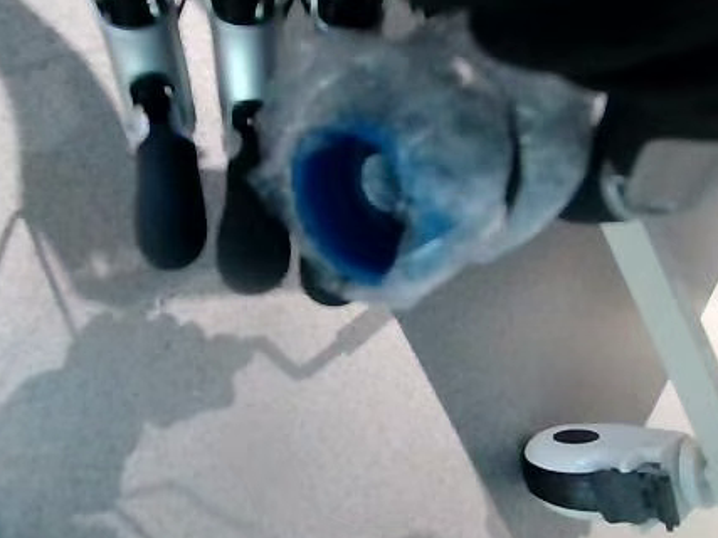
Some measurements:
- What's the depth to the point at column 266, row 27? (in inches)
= 4.9
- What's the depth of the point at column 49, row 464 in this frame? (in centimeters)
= 31.6
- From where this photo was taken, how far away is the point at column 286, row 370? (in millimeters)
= 428
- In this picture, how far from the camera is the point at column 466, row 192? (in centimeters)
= 14.4
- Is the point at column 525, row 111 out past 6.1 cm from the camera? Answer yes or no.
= Yes.
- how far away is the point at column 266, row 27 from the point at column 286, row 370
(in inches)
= 13.2
